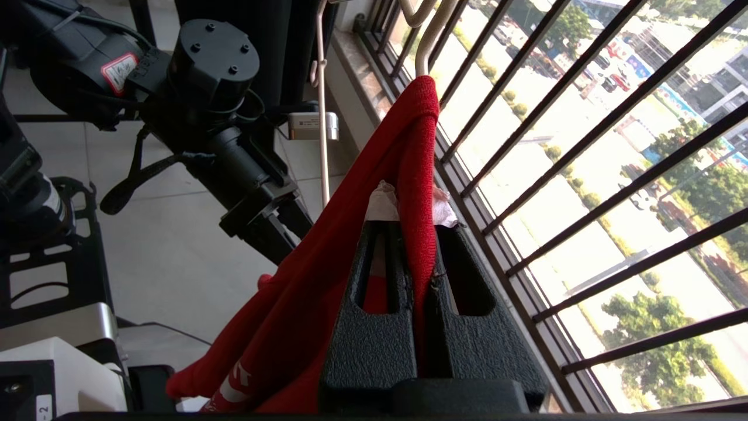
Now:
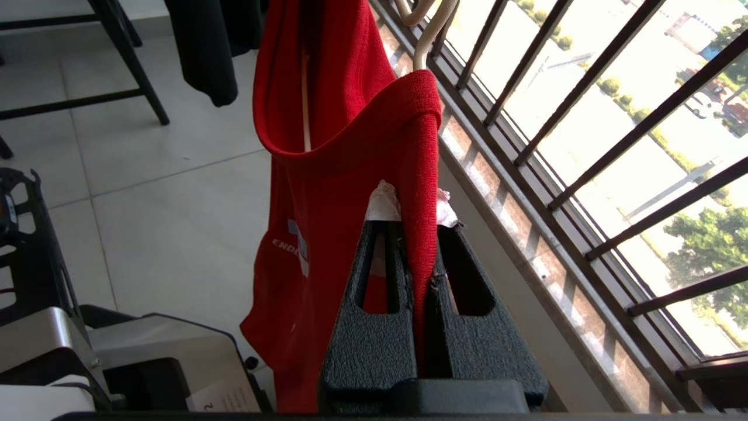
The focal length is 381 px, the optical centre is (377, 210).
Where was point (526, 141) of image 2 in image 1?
[493, 216]
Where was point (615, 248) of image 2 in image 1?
[556, 314]
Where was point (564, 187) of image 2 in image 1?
[521, 258]
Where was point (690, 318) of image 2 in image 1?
[610, 379]
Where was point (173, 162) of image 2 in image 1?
[176, 184]
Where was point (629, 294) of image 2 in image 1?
[564, 354]
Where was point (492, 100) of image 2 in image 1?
[469, 178]
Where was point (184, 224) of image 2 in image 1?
[179, 243]
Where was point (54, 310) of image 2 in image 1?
[101, 305]
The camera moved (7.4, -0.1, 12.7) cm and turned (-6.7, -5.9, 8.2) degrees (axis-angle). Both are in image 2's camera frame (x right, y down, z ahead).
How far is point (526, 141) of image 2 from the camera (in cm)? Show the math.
In image 1: (493, 216)
Lens distortion: small
Corrected for the turn = (493, 216) rotated by (6.7, 5.9, -8.2) degrees = (535, 150)
Parallax in x = 535 − 526 = 9 px, too small to triangulate
Depth ≈ 88.5 cm
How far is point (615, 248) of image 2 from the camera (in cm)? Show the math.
In image 1: (556, 314)
Lens distortion: small
Corrected for the turn = (556, 314) rotated by (6.7, 5.9, -8.2) degrees = (612, 242)
Parallax in y = 242 − 248 = -6 px, too small to triangulate
Depth ≈ 74.7 cm
